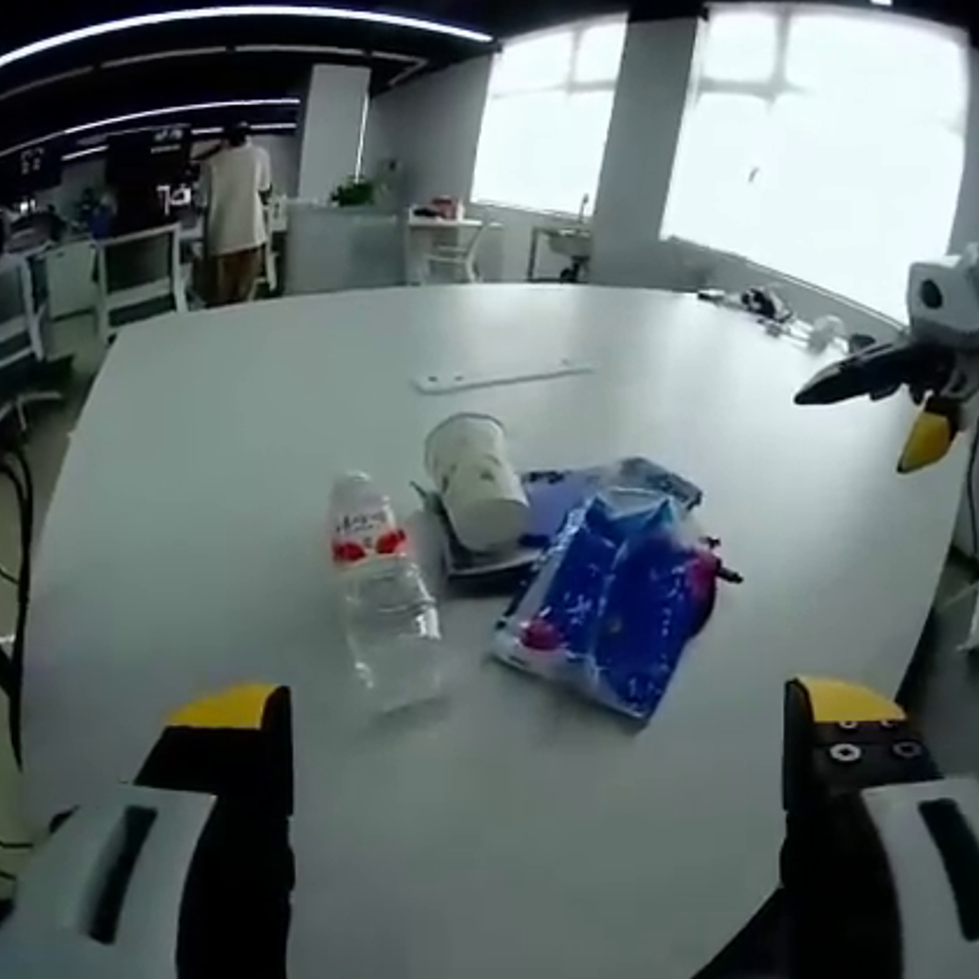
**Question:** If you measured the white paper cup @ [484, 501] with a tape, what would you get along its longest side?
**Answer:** My estimate is 100 millimeters.

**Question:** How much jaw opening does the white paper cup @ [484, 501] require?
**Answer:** The white paper cup @ [484, 501]: about 54 millimeters.

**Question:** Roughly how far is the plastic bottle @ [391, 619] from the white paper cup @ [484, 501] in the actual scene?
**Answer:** 101 millimeters or so.

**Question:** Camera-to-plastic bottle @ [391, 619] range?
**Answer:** Close to 241 millimeters.

